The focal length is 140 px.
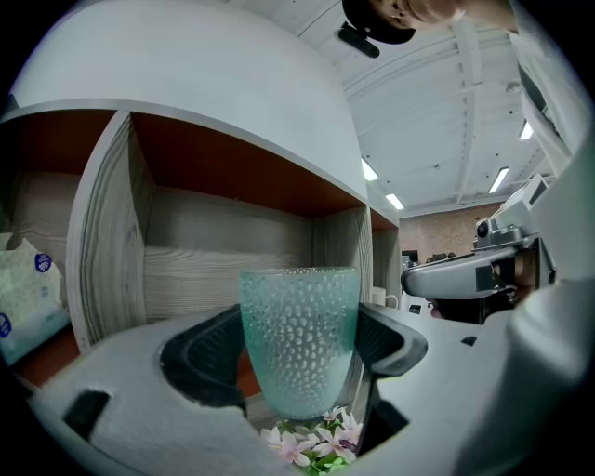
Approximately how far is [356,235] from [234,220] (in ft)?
0.665

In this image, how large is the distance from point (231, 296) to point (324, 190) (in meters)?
0.206

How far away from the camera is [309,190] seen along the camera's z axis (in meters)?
0.180

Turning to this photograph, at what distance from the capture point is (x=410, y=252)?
11.827ft

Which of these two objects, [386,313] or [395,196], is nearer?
[386,313]

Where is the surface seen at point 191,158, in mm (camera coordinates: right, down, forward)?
(-101, -74, 103)

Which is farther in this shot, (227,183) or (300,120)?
(300,120)

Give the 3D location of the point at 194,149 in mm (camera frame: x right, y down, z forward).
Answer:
(-88, -75, 92)

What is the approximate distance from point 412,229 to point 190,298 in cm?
545.5

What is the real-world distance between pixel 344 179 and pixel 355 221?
0.923ft

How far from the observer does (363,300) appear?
0.208 m

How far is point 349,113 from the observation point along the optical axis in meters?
0.623

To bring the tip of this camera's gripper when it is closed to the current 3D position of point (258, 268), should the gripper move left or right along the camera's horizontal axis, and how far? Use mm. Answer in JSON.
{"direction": "left", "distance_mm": 74}

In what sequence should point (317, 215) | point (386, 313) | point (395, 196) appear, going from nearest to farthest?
point (386, 313), point (317, 215), point (395, 196)

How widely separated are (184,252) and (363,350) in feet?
0.745

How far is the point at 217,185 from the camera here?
162 millimetres

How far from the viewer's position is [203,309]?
165 mm

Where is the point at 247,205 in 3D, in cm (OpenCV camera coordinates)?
(-8.5, -5.3, 22.6)

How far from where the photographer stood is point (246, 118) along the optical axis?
0.232 metres

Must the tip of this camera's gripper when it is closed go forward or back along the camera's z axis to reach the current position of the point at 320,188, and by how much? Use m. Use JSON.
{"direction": "forward", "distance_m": 0.064}

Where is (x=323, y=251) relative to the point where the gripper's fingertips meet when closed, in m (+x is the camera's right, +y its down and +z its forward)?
(0.044, -0.024, 0.178)

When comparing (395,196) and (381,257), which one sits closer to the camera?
(381,257)

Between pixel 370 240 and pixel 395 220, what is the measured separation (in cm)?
24.8

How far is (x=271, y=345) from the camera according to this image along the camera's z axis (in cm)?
8.8

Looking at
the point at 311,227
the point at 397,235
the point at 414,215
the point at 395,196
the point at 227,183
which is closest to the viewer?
the point at 227,183

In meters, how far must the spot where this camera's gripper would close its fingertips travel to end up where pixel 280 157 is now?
0.127

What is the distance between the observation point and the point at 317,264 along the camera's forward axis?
0.298m
